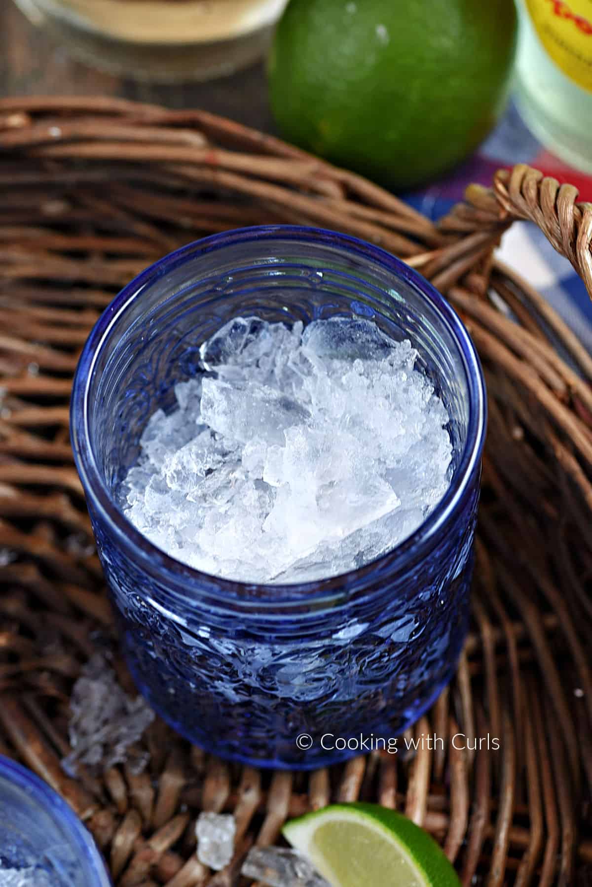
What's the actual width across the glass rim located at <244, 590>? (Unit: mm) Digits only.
87

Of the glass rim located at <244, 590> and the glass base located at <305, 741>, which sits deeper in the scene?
glass base

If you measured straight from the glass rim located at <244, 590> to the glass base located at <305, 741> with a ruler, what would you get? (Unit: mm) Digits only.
69

